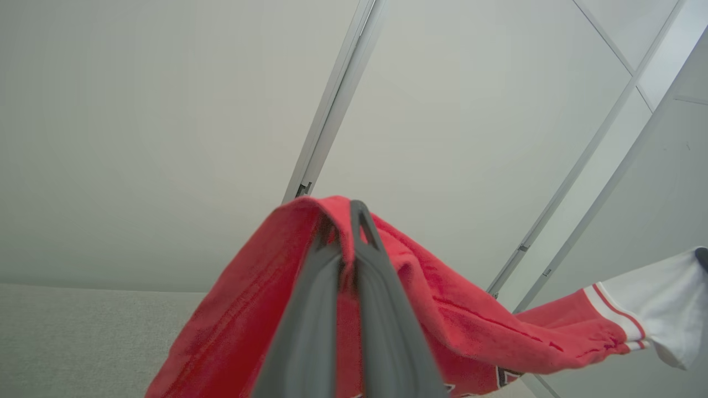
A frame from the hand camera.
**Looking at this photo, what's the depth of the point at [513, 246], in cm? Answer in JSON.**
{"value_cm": 120.9}

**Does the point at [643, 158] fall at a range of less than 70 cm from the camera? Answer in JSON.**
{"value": false}

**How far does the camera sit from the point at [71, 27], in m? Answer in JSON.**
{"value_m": 0.405}

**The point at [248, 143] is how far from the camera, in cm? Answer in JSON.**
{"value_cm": 59.5}

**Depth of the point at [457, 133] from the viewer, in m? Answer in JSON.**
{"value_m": 0.807}

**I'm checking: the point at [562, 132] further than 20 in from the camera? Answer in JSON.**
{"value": true}

